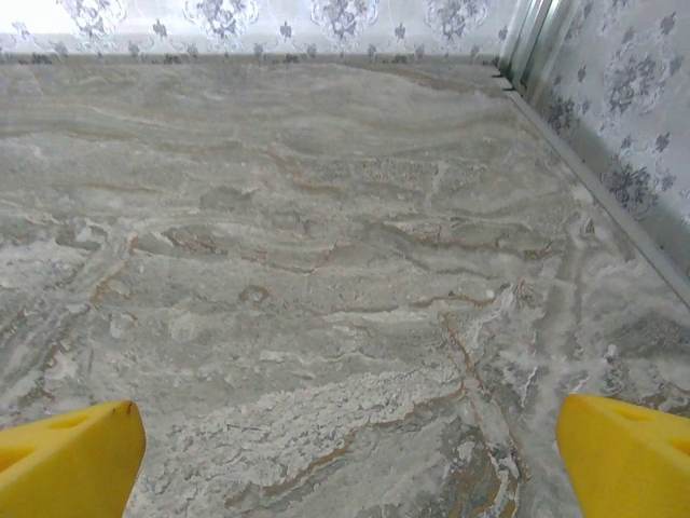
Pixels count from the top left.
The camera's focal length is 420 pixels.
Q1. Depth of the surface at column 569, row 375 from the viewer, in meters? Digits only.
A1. 0.197

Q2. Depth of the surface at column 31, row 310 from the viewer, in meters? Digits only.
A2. 0.197

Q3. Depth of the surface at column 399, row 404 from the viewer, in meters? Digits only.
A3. 0.181

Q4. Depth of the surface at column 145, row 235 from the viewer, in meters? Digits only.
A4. 0.234

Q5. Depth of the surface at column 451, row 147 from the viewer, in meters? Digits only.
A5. 0.318

